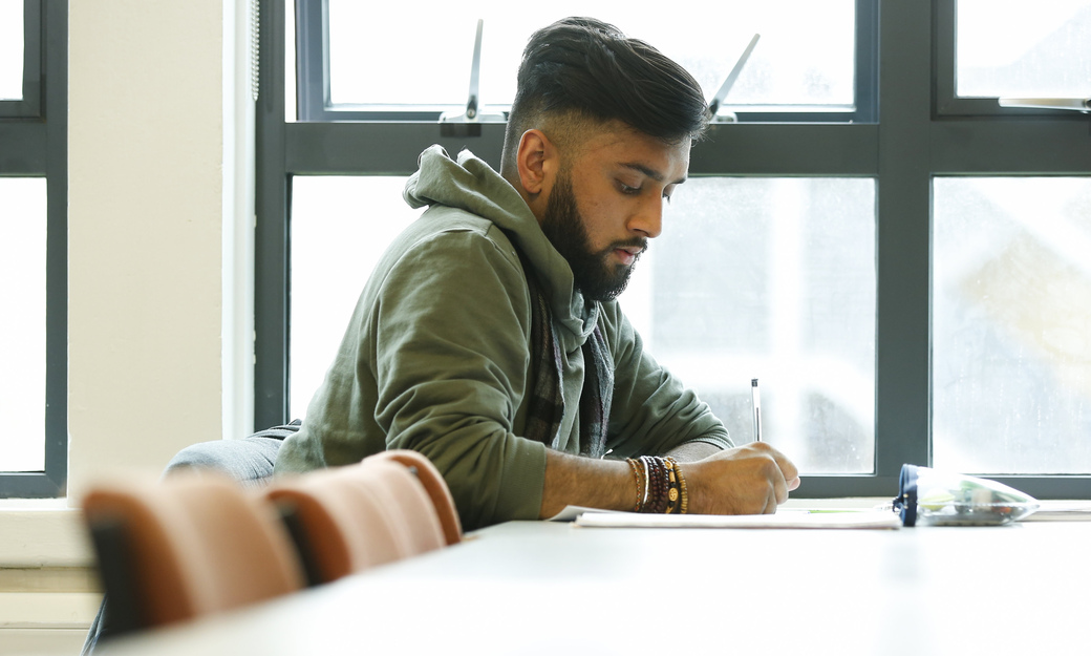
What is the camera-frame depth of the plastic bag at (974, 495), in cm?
196.0
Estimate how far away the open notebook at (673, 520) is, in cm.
190.9
